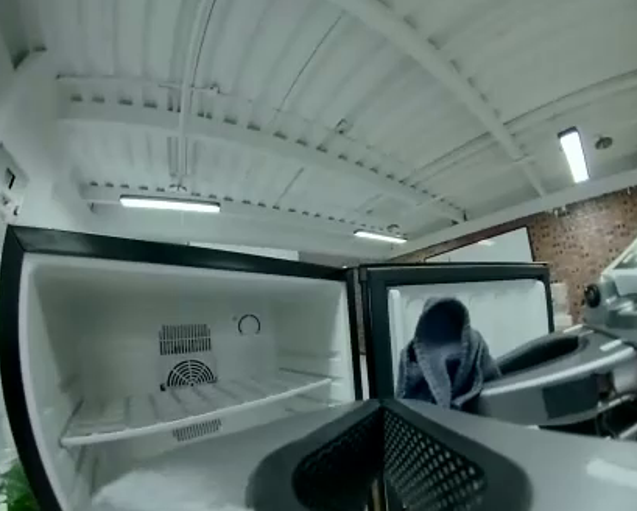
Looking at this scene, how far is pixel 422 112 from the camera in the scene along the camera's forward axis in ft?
6.221

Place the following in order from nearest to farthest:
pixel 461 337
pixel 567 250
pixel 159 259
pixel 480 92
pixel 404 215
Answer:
1. pixel 461 337
2. pixel 159 259
3. pixel 480 92
4. pixel 567 250
5. pixel 404 215

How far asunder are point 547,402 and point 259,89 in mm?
2350

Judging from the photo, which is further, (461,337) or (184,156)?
(184,156)

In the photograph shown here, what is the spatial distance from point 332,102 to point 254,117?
0.736 metres

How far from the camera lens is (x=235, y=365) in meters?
0.426

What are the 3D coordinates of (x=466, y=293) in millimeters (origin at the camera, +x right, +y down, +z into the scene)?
(244, 61, 336)

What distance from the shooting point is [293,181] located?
3.164 meters

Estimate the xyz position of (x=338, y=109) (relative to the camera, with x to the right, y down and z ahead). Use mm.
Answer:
(133, -1329, 1998)

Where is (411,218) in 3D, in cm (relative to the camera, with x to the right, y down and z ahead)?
(164.6, -68.8, 397.5)

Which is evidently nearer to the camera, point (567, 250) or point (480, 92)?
point (480, 92)

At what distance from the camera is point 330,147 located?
8.300 feet

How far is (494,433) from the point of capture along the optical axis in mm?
45

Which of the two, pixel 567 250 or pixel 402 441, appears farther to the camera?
pixel 567 250

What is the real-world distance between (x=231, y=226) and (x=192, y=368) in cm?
368.4

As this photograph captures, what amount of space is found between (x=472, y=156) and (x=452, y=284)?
9.364ft

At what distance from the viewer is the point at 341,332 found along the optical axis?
35.2 cm

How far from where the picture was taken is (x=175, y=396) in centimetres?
30.3

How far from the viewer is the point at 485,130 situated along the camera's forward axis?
1917mm

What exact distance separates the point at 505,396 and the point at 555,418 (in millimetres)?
31

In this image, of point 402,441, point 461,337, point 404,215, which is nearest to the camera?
point 402,441

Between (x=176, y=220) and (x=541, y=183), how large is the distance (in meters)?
5.390

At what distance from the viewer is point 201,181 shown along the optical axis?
121.61 inches
